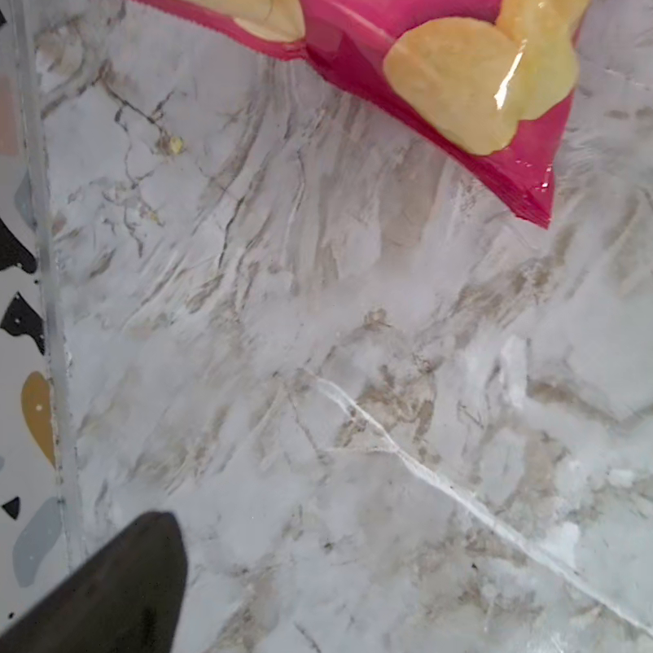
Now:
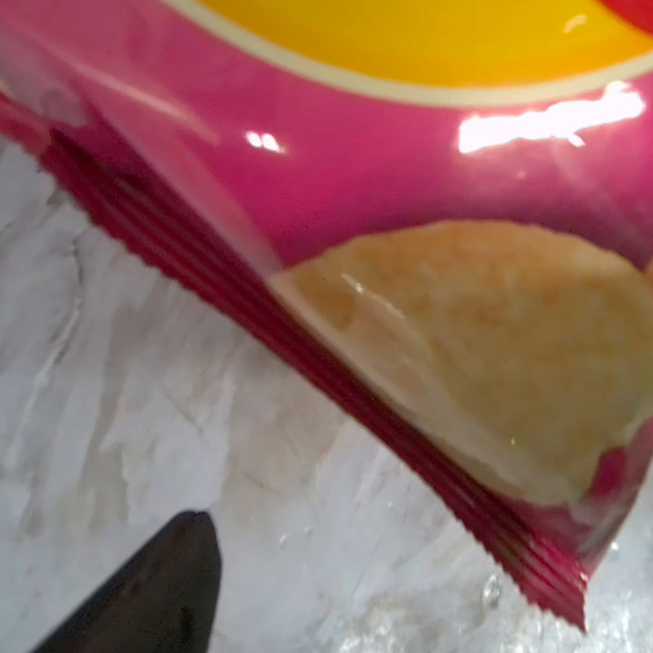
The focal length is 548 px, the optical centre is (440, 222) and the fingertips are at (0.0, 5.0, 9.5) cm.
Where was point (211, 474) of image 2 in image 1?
[374, 245]
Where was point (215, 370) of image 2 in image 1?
[368, 194]
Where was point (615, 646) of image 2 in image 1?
[592, 287]
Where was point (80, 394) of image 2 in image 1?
[309, 222]
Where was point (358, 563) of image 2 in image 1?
[452, 273]
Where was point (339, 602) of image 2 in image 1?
[446, 296]
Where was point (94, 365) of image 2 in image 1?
[314, 206]
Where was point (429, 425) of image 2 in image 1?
[438, 119]
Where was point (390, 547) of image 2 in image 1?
[467, 261]
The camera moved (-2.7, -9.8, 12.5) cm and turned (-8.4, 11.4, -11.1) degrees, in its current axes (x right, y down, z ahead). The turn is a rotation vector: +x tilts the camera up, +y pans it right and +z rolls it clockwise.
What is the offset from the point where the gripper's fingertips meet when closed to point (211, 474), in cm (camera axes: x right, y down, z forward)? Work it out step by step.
Same point in image 1: (374, 245)
Lens distortion: small
With the camera's turn undone = (374, 245) rotated by (8.4, -11.4, 11.1) degrees = (263, 139)
Shift in y = 139 − 474 = -335 px
Pixels from centre = 139 − 222 = -83 px
Depth = (focal length × move down − pixels from centre × move ahead) / shift = (548 × (-9.8) − (-83) × 12.5) / (-335) = (-5370.4 − (-1037.5)) / (-335) = -4332.9 / (-335) = 12.9 cm
Right of the camera ≈ -5.4 cm
Down from the camera ≈ 5.5 cm
From the fingertips = (right, down, depth) − fingertips = (-5.4, 5.5, 12.9) − (0.0, 5.0, 9.5) = (-5.4, 0.5, 3.4) cm
Between the fingers? no
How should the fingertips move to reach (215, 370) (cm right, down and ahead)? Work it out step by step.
Same point in image 1: (368, 194)
Lens distortion: small
With the camera's turn undone = (368, 194) rotated by (8.4, -11.4, 11.1) degrees = (266, 84)
Shift in y = 84 − 370 = -286 px
Pixels from centre = 84 − 222 = -138 px
Depth = (focal length × move down − pixels from centre × move ahead) / shift = (548 × (-9.8) − (-138) × 12.5) / (-286) = (-5370.4 − (-1725)) / (-286) = -3645.4 / (-286) = 12.7 cm
Right of the camera ≈ -5.3 cm
Down from the camera ≈ 3.2 cm
From the fingertips = (right, down, depth) − fingertips = (-5.3, 3.2, 12.7) − (0.0, 5.0, 9.5) = (-5.3, -1.8, 3.2) cm
Between the fingers? no
